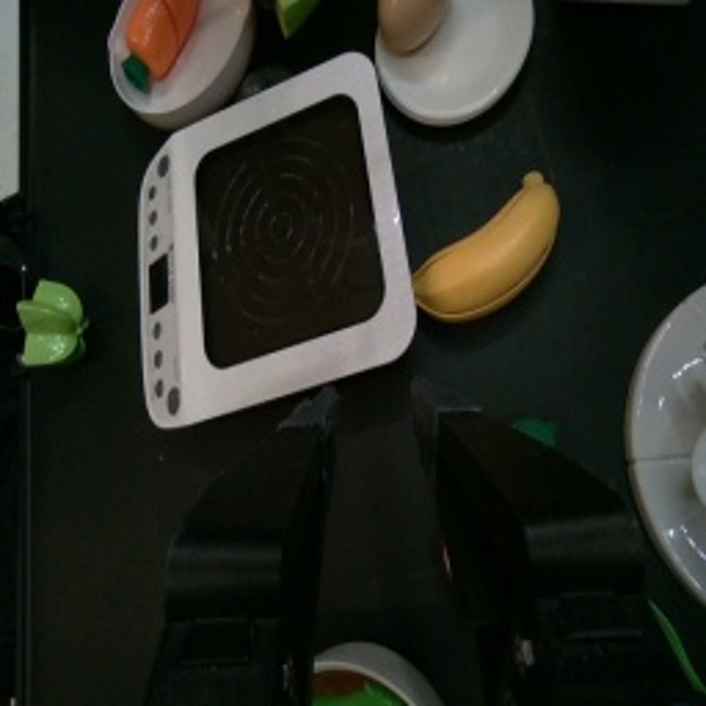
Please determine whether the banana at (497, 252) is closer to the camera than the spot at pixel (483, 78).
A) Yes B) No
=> A
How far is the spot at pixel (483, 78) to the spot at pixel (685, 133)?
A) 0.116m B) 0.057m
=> A
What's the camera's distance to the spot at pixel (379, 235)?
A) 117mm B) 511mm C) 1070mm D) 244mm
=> D
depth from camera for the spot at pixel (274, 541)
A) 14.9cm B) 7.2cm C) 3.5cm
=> B
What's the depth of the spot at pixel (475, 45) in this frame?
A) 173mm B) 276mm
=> B
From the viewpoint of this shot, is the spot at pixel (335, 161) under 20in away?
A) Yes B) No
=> A
